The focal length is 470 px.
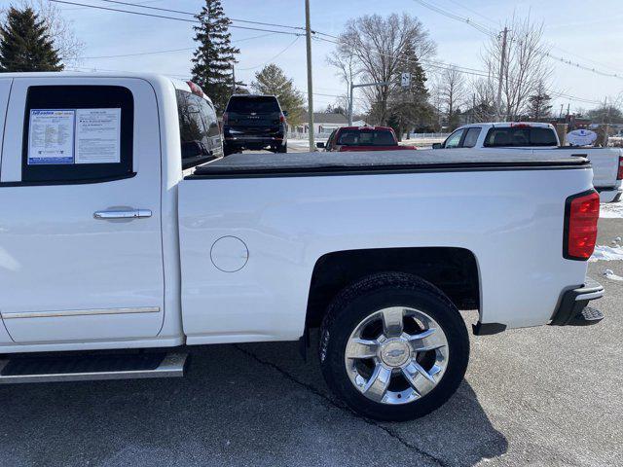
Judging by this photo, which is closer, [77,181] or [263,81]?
[77,181]

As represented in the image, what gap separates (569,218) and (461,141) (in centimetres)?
888

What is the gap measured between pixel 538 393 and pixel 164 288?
2.60m

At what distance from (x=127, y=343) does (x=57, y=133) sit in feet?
4.15

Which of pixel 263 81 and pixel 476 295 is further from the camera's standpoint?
pixel 263 81

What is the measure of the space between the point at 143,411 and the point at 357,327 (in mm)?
1542

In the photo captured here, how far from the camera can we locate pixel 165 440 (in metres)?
2.78

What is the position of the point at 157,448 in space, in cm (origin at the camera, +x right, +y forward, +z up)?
(-89, 271, -124)

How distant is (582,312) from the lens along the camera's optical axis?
9.72 ft

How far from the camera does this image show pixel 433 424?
2.91 meters

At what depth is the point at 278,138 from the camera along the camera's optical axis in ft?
48.2

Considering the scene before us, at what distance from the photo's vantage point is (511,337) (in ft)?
13.6

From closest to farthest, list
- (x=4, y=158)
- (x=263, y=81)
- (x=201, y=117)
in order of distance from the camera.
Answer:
1. (x=4, y=158)
2. (x=201, y=117)
3. (x=263, y=81)

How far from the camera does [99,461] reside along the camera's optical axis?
2.59 m

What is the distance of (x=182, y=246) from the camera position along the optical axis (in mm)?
2590

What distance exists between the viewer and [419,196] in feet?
8.67

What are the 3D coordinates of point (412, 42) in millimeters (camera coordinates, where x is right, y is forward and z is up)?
(12516, 58406, 23762)

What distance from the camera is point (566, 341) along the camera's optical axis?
13.3 ft

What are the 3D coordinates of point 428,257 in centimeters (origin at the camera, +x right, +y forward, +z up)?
(76, 306, -16)

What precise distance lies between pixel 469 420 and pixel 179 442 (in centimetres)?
178

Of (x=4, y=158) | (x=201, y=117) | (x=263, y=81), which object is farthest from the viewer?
(x=263, y=81)

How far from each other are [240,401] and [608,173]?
8.13m

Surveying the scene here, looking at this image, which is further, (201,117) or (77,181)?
(201,117)
